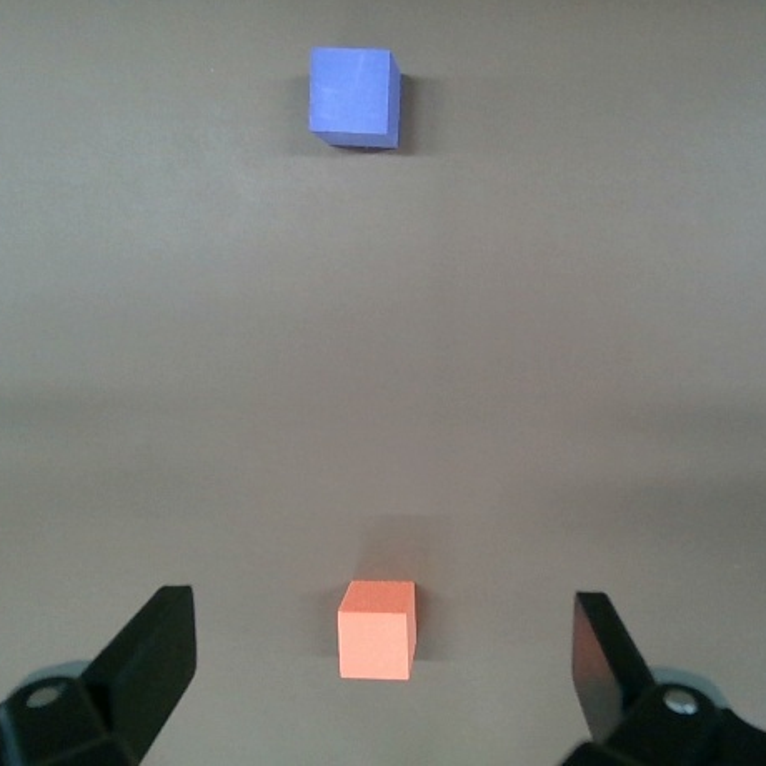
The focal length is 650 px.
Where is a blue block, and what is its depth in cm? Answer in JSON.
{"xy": [355, 84], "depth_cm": 47.4}
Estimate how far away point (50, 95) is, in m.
0.56
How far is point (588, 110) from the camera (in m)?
0.52
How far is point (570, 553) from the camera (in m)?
0.59
